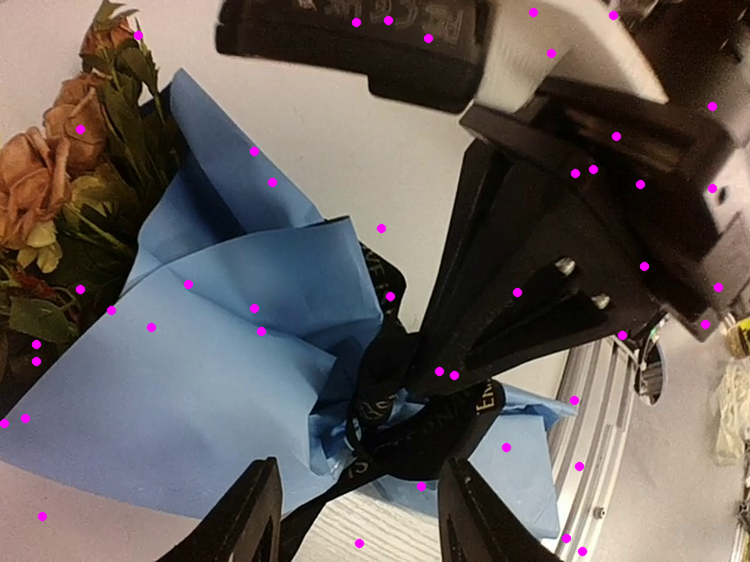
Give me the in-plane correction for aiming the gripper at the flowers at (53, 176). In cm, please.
left by 16.0 centimeters, up by 6.5 centimeters
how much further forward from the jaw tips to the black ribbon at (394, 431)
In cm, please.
5.9 centimeters
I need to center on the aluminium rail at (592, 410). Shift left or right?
right
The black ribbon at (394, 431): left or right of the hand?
right
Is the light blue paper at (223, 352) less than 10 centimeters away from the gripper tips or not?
yes
